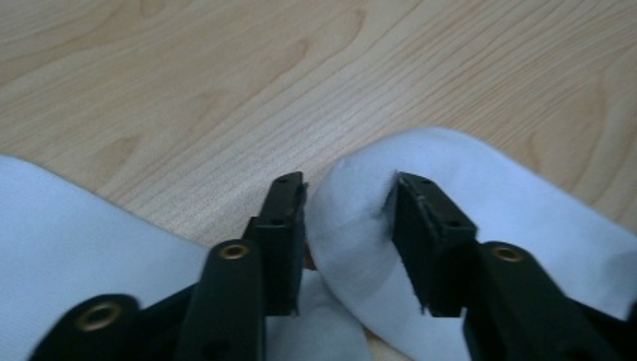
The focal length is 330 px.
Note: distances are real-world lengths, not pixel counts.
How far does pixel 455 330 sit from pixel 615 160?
0.113 m

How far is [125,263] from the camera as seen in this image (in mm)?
110

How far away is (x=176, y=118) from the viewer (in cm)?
13.1

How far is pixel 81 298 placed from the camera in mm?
105

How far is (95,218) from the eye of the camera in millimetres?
114

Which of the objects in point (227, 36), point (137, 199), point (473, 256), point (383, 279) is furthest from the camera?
point (227, 36)

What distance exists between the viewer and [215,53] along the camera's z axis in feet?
0.468

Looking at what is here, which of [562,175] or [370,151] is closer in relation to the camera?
[370,151]

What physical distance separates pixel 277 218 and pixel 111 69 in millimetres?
113

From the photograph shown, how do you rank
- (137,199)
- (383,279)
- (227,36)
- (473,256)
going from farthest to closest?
1. (227,36)
2. (137,199)
3. (383,279)
4. (473,256)

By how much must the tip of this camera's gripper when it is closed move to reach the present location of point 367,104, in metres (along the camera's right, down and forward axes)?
(0.011, -0.040, 0.026)

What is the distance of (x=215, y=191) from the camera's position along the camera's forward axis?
121 millimetres

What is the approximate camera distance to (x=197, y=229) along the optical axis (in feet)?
0.380

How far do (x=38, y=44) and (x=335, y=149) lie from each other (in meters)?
0.134

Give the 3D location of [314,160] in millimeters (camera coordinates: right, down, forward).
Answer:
(-2, -8, 129)

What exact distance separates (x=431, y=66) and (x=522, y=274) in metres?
0.114

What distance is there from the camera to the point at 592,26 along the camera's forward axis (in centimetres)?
16.7

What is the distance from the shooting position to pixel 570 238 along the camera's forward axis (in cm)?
10.7

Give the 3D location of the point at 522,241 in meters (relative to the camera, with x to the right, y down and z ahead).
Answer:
(0.066, 0.020, 0.105)

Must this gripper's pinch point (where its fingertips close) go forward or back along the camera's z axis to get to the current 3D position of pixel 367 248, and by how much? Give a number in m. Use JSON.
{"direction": "back", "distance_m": 0.018}

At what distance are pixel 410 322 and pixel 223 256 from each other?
0.187 feet

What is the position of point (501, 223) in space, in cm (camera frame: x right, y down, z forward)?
(6.0, 1.4, 10.6)

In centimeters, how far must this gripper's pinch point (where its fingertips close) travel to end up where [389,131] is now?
4.1

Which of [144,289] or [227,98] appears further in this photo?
[227,98]

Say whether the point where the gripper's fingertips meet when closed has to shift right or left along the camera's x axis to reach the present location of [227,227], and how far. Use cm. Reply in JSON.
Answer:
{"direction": "left", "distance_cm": 4.2}

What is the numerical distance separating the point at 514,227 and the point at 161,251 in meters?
0.119
